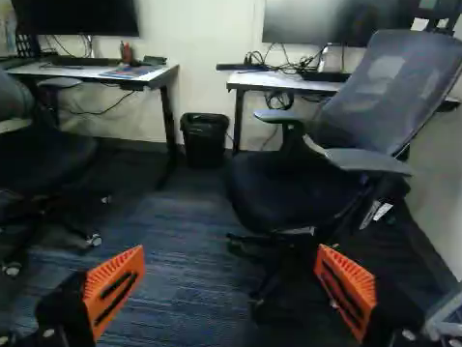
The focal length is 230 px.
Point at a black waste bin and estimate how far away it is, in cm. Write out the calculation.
Pixel: (204, 139)
Endpoints: (202, 168), (205, 113)
Apparent size = sqrt((205 - 202)^2 + (168 - 113)^2) = 55 px
Real size ≈ 45.0 cm
Distance = focal length * real size / apparent size = 230 * 45.0 / 55 = 188.2 cm
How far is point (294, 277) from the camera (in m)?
1.18
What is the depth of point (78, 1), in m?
1.38
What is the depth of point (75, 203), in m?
1.56
